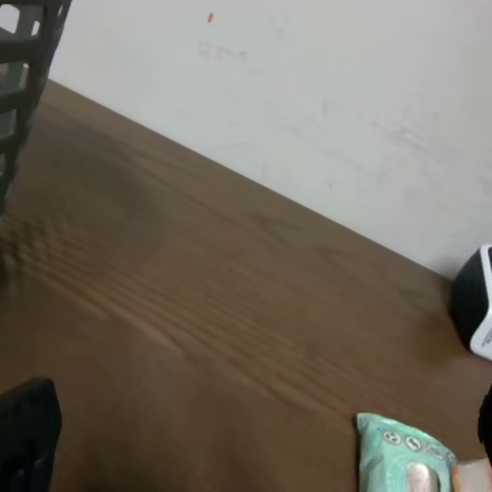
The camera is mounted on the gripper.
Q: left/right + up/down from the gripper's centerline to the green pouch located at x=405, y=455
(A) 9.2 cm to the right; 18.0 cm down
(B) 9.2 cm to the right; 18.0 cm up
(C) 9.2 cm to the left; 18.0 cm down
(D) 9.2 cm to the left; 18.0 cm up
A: (A) 9.2 cm to the right; 18.0 cm down
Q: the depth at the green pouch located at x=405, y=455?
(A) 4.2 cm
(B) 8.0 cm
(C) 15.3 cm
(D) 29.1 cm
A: (D) 29.1 cm
